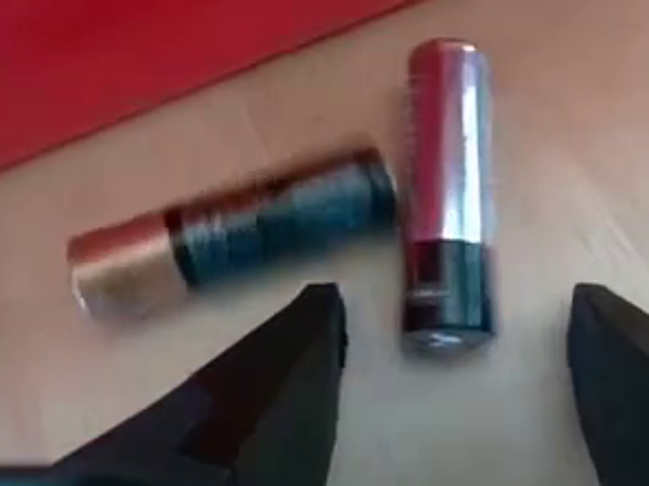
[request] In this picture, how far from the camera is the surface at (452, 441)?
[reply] I'd estimate 9.5 centimetres.
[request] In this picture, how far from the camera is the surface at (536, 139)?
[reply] I'd estimate 11.3 centimetres.
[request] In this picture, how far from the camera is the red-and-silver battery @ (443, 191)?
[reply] I'd estimate 10.2 centimetres.
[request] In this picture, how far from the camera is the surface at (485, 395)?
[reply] I'd estimate 9.8 centimetres.
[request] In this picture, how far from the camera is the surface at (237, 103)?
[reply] I'd estimate 12.4 centimetres.
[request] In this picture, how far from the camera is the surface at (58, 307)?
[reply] I'd estimate 11.4 centimetres.
